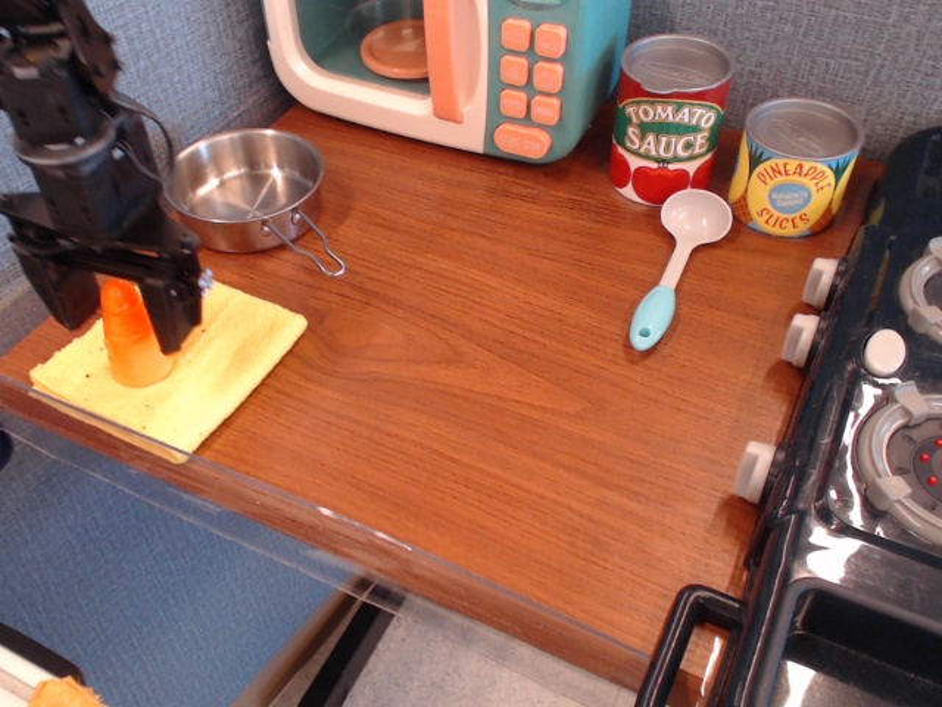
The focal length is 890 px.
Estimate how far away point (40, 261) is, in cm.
41.1
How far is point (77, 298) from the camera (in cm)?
44.2
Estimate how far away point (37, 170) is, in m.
0.372
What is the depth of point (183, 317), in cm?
43.0
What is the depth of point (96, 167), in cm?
37.2
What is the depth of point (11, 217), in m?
0.406
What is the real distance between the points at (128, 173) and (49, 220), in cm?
4.3
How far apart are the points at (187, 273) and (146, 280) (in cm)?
1.8
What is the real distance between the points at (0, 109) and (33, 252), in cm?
7.4
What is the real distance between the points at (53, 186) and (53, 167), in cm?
2.1
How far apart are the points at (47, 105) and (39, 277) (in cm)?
10.1
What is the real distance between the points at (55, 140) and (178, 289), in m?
0.080
